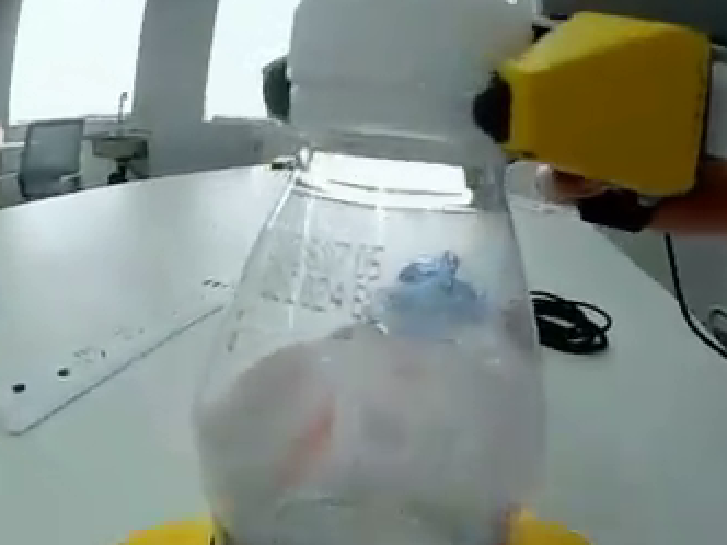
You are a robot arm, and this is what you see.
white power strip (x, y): x=88, y=370
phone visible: No
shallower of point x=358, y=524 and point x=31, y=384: Point x=358, y=524
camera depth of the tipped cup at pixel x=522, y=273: Not in frame
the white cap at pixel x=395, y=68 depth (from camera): 5 cm
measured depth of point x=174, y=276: 44 cm
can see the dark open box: No
